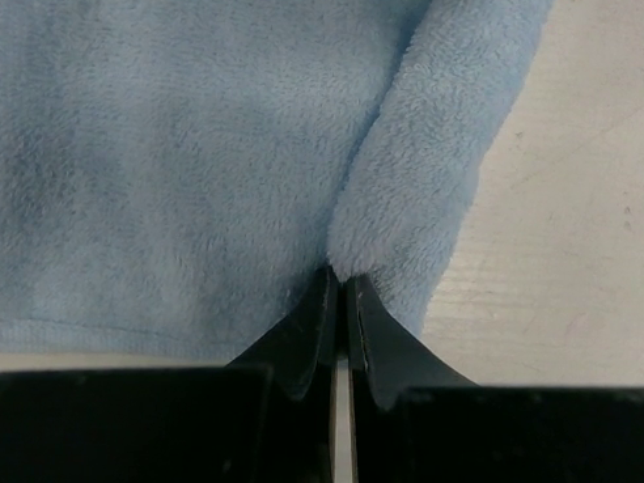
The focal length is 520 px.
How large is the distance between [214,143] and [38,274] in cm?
6.4

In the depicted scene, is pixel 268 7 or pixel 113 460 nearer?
pixel 113 460

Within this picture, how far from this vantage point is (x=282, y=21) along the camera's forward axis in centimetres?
14.3

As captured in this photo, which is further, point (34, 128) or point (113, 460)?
point (34, 128)

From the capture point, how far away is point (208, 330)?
0.525ft

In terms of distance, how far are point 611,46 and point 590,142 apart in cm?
2.9

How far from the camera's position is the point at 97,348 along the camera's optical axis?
0.159m

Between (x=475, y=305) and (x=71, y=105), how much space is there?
134mm

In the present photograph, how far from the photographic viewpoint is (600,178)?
15.7 centimetres

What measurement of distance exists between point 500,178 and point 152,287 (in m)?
0.110

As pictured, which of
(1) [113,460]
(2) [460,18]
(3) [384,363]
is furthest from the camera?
(2) [460,18]

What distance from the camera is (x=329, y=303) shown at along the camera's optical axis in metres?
0.115

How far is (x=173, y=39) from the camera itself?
0.143 metres

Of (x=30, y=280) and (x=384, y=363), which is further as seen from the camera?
(x=30, y=280)

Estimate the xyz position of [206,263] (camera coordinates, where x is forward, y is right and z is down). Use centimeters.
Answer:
(15.6, -3.4, 0.6)

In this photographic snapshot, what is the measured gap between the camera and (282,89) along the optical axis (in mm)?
147

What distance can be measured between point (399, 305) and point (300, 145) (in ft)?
0.181

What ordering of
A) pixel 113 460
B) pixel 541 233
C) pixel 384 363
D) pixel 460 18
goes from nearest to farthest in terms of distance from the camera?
pixel 113 460, pixel 384 363, pixel 460 18, pixel 541 233

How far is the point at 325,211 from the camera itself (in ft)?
0.504

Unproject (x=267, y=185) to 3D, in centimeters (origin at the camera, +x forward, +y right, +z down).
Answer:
(15.2, -1.6, -1.7)

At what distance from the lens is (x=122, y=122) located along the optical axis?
14.6 centimetres

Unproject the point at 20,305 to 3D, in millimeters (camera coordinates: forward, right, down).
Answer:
(155, -88, 19)

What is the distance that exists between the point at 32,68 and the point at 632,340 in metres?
0.204
